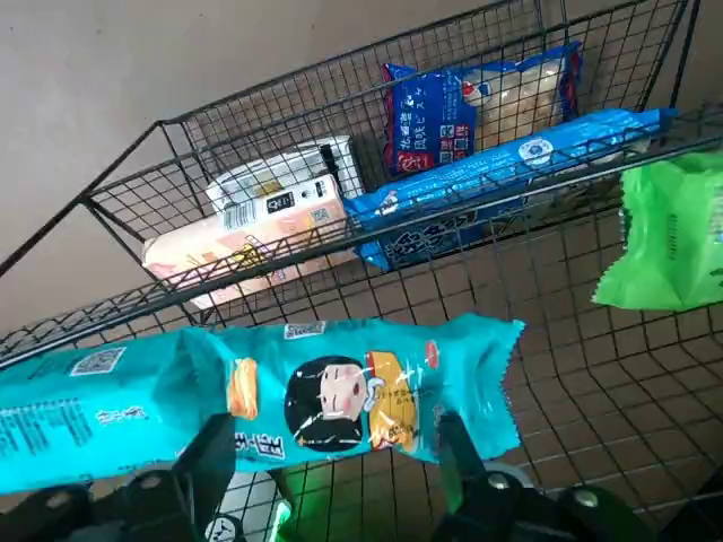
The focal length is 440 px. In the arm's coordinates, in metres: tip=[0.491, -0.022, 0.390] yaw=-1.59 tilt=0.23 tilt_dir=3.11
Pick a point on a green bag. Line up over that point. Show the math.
Green bag: pixel (665, 237)
Where the gripper would land: (339, 426)
Error right in the picture ≈ 0.106 m
Error up in the picture ≈ 0.066 m
Picture right, in the arm's axes = (cos(yaw), sin(yaw)) = (cos(-1.59), sin(-1.59)) = (-0.019, -1.000)
Picture up, in the arm's axes = (-sin(yaw), cos(yaw)) = (1.000, -0.019)
Move = error right × picture right + error up × picture up = 0.106 × (-0.019, -1.000) + 0.066 × (1.000, -0.019) = (0.064, -0.107) m
Goal = tip + move = (0.491, -0.022) + (0.064, -0.107) = (0.555, -0.129) m
Length of the move = √(0.064² + (-0.107)²) = 0.125 m
Lined up before moving (within 0.02 m)? 0.125 ≥ 0.02, so no
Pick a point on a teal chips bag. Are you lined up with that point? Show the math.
Teal chips bag: pixel (339, 392)
Where the gripper would land: (339, 426)
Error right in the picture ≈ 0.002 m
Error up in the picture ≈ 0.018 m
Picture right, in the arm's axes = (cos(yaw), sin(yaw)) = (cos(-1.59), sin(-1.59)) = (-0.019, -1.000)
Picture up, in the arm's axes = (-sin(yaw), cos(yaw)) = (1.000, -0.019)
Move = error right × picture right + error up × picture up = 0.002 × (-0.019, -1.000) + 0.018 × (1.000, -0.019) = (0.018, -0.002) m
Goal = tip + move = (0.491, -0.022) + (0.018, -0.002) = (0.509, -0.024) m
Length of the move = √(0.018² + (-0.002)²) = 0.018 m
Lined up (within 0.02 m)? 0.018 < 0.02, so yes
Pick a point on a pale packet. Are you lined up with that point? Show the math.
Pale packet: pixel (272, 220)
Where the gripper would land: (339, 426)
Error right in the picture ≈ -0.058 m
Error up in the picture ≈ 0.032 m
Picture right, in the arm's axes = (cos(yaw), sin(yaw)) = (cos(-1.59), sin(-1.59)) = (-0.019, -1.000)
Picture up, in the arm's axes = (-sin(yaw), cos(yaw)) = (1.000, -0.019)
Move = error right × picture right + error up × picture up = -0.058 × (-0.019, -1.000) + 0.032 × (1.000, -0.019) = (0.033, 0.057) m
Goal = tip + move = (0.491, -0.022) + (0.033, 0.057) = (0.524, 0.035) m
Length of the move = √(0.033² + 0.057²) = 0.066 m
Lined up (within 0.02 m)? 0.066 ≥ 0.02, so no
